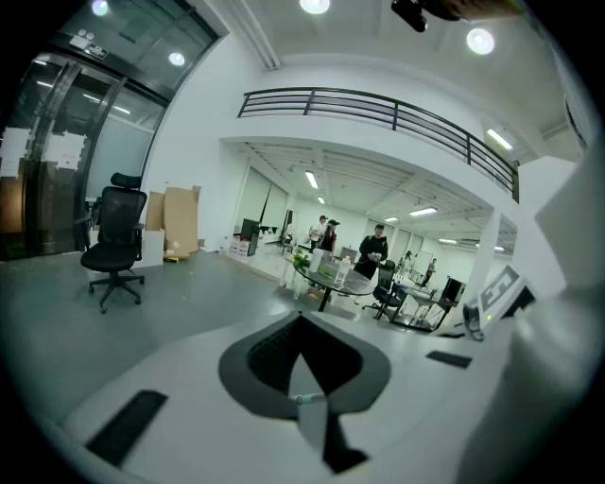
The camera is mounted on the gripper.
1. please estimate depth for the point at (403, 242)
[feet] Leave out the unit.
16.4
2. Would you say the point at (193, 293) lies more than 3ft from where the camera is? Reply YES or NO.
YES
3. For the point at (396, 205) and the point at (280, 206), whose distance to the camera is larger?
point at (280, 206)
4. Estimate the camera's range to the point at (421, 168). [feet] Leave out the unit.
5.1
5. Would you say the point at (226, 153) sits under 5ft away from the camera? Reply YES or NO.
NO
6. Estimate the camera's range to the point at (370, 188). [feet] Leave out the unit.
11.8
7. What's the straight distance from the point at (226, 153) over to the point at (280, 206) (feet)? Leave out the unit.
10.4
